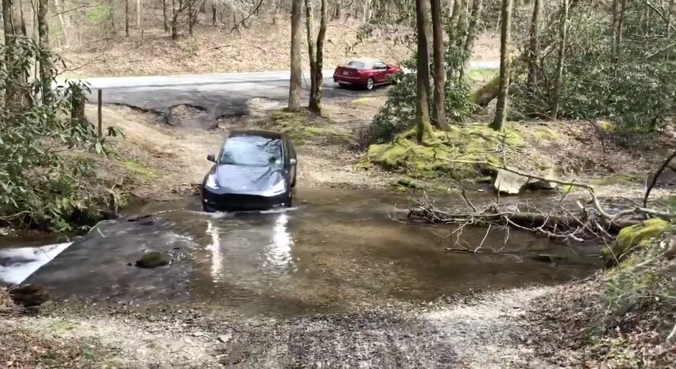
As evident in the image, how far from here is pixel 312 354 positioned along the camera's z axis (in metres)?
6.46

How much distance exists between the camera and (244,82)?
30250 mm

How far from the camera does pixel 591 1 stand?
2330cm

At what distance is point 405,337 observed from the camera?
6918mm

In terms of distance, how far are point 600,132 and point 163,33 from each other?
30059 mm

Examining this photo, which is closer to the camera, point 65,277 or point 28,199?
point 28,199

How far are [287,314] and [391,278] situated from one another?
2116mm

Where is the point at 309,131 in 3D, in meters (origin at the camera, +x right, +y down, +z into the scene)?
(-1.04, -1.95, 21.94)

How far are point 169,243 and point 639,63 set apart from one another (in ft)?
53.4

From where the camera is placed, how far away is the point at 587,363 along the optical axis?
5.75m

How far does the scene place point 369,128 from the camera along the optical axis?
71.5ft

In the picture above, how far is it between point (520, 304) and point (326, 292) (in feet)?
8.76

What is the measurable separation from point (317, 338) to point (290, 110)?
1733cm

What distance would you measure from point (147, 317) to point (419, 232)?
19.6 feet

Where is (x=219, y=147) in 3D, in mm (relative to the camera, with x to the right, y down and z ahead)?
(-4079, -1269, 20656)

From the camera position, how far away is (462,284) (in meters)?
8.98

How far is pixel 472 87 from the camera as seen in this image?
26.9 metres

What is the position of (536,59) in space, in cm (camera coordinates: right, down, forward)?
(723, -456, 2173)

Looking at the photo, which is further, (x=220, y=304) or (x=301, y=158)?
(x=301, y=158)

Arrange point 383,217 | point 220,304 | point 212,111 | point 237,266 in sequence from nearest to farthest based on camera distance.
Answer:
point 220,304 < point 237,266 < point 383,217 < point 212,111

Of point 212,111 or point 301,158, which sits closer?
point 301,158

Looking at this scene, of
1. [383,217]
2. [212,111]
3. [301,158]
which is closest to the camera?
[383,217]

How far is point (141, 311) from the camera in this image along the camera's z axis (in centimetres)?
789
